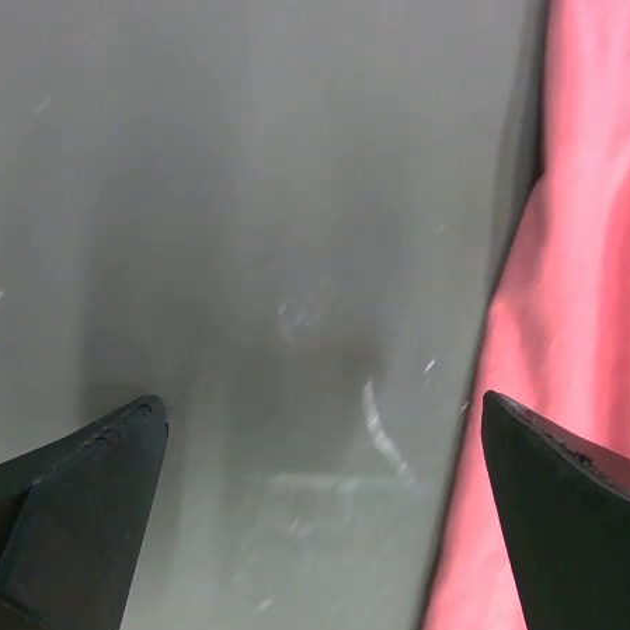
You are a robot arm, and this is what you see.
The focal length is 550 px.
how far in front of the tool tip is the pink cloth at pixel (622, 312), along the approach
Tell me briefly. 0.054 metres ahead.
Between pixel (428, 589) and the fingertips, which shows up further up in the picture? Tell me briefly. In the picture, the fingertips appear further up.
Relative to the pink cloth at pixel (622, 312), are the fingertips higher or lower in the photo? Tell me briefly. The fingertips are lower in the photo.
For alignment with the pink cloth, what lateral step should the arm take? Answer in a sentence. That's 0.110 metres to the right.
